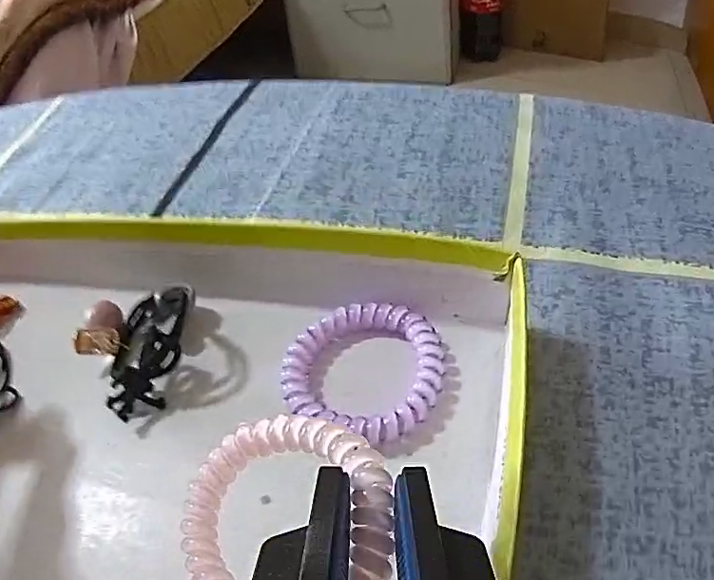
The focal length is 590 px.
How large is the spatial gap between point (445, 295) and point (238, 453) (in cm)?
8.7

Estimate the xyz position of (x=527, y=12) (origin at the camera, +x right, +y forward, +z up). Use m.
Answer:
(0.422, 1.319, 0.707)

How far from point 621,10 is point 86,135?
1.59 m

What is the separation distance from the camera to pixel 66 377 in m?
0.20

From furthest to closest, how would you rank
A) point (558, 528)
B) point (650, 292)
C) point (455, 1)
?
point (455, 1) > point (650, 292) > point (558, 528)

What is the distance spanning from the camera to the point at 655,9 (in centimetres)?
136.9

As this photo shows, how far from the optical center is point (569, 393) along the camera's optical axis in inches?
6.79

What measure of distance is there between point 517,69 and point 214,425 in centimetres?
137.8

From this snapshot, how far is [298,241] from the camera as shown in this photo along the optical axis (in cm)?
19.1

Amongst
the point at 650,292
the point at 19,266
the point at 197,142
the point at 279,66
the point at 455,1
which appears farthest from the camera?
the point at 279,66

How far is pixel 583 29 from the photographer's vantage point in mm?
1316

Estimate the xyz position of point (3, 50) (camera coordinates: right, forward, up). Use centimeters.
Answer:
(-45.7, 61.6, 32.1)

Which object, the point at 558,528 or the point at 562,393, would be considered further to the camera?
the point at 562,393

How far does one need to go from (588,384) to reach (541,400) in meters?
0.02

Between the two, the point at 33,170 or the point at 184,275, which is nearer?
the point at 184,275

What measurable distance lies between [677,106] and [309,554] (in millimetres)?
1456

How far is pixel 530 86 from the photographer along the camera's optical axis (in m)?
1.29

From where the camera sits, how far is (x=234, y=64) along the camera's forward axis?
4.645 feet

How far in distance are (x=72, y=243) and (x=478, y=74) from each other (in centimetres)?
129.1

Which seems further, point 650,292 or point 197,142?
point 197,142

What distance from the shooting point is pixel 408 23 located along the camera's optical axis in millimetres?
1216

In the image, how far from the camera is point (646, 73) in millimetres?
1321

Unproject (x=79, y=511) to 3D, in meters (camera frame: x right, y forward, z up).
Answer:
(-0.087, 0.159, -0.067)
